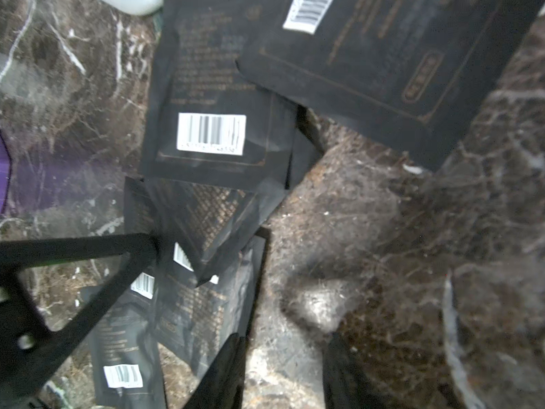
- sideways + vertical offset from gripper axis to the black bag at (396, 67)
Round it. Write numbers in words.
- One inch right / four inches up
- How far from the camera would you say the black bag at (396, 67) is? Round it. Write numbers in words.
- Three inches
